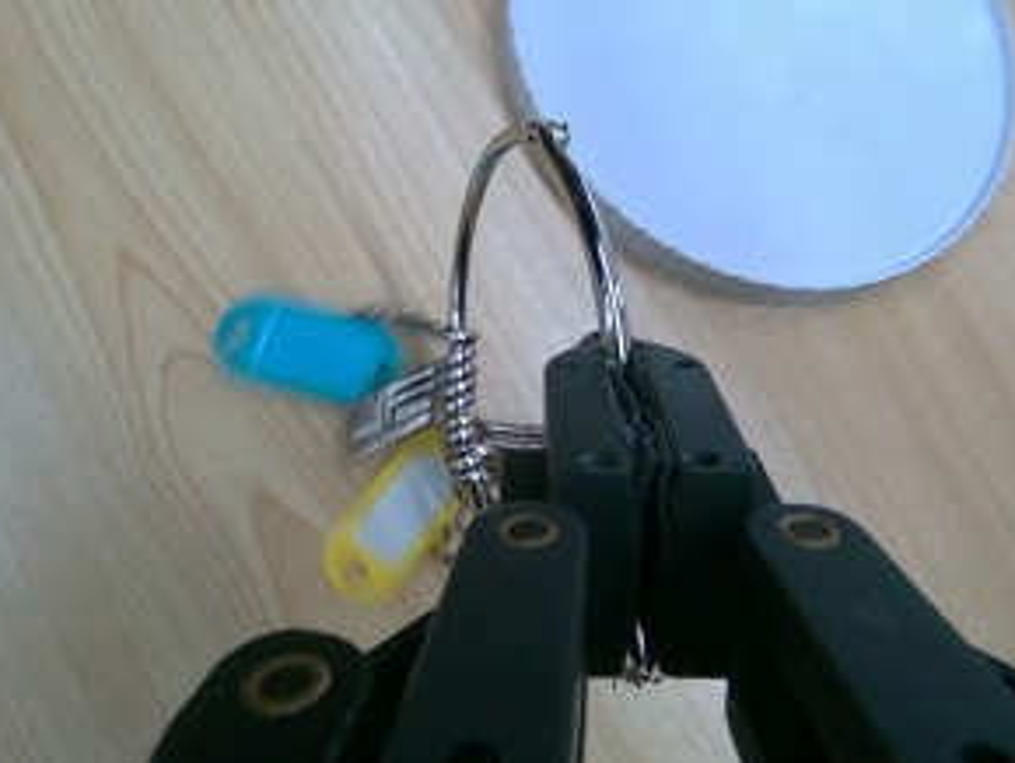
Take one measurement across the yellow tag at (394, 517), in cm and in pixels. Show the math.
Real span ≈ 2.4 cm
Edge pixels: (361, 491), (435, 549)
Span in pixels = sqrt((435 - 361)^2 + (549 - 491)^2) = 94 px
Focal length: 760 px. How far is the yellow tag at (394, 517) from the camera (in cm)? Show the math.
Depth = focal length * real span / span in pixels = 760 * 2.4 / 94 = 19.4 cm
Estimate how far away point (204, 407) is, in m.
0.192
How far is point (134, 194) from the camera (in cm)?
19.9
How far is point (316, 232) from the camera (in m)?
0.206
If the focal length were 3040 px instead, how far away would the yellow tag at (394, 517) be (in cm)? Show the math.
Depth = focal length * real span / span in pixels = 3040 * 2.4 / 94 = 77.6 cm
